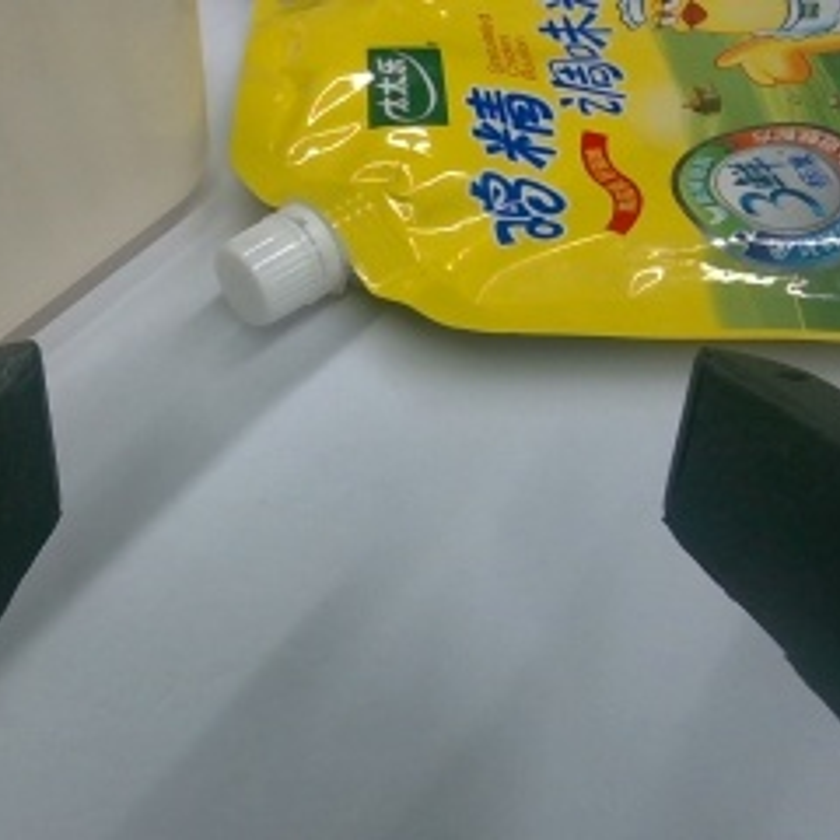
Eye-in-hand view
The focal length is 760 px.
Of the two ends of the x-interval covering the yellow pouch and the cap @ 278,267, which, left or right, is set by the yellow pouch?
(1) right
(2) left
(1) right

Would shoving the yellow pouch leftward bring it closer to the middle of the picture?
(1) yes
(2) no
(1) yes

